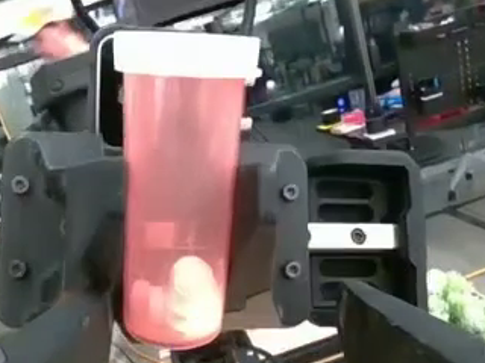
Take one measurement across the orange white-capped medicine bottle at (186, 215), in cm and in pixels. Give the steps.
Physical size ≈ 6.3 cm
Opposite edges: (186, 34), (186, 348)
Apparent size = 348 − 34 = 314 px
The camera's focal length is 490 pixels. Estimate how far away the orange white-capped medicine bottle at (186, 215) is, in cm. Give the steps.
Depth = focal length × physical size / apparent size = 490 × 6.3 / 314 = 9.8 cm
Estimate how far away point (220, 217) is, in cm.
10.1
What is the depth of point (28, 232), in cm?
13.5
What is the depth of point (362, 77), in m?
3.41
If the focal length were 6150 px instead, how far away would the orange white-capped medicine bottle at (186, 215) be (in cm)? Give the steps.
Depth = focal length × physical size / apparent size = 6150 × 6.3 / 314 = 123.4 cm
